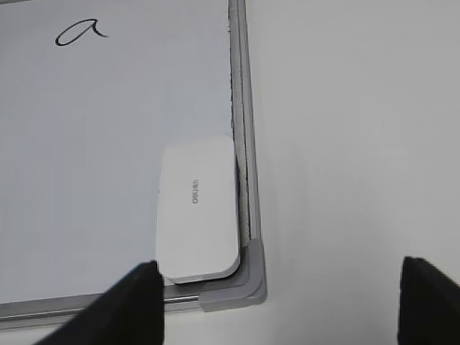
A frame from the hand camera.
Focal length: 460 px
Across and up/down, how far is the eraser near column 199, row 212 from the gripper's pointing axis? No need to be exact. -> left 2 in, down 3 in
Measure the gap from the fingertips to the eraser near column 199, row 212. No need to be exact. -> about 10 in
